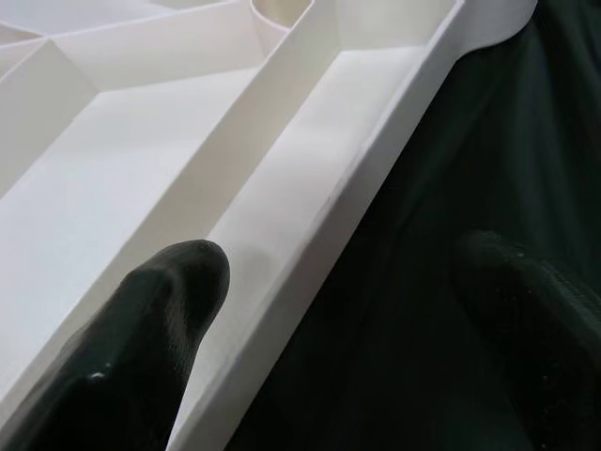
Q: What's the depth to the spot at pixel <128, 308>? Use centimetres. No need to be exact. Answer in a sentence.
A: The spot at pixel <128, 308> is at a depth of 6 cm.
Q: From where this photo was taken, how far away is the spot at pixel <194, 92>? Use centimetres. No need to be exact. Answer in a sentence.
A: Along the camera's viewing axis, the spot at pixel <194, 92> is 21 cm out.
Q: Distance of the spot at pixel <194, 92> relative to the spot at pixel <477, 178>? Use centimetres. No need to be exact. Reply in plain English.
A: Straight-line distance, the spot at pixel <477, 178> to the spot at pixel <194, 92>: 15 cm.
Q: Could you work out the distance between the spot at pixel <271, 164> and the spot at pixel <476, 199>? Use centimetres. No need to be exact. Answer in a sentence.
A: Between the spot at pixel <271, 164> and the spot at pixel <476, 199>, the distance is 9 cm.
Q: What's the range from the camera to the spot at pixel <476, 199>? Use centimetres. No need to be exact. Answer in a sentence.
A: In this image, the depth of the spot at pixel <476, 199> is roughly 15 cm.
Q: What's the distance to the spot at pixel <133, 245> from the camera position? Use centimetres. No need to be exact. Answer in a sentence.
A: The spot at pixel <133, 245> has a depth from the camera of 13 cm.
